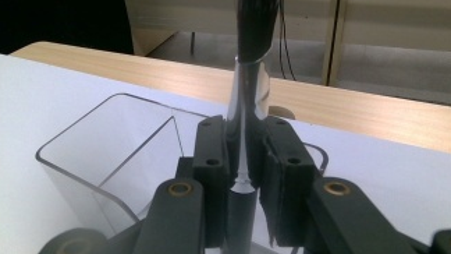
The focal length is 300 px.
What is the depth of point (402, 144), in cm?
26.2
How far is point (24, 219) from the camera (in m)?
0.243
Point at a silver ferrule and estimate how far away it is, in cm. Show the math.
Location: (249, 98)
Edge pixels: (235, 191), (256, 60)
Apparent span = √((256 - 235)² + (191 - 60)²) = 133 px
Physical span ≈ 3.8 cm
Distance from the camera = focal length · physical span / apparent span = 300 · 3.8 / 133 = 8.6 cm
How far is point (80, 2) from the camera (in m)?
1.124
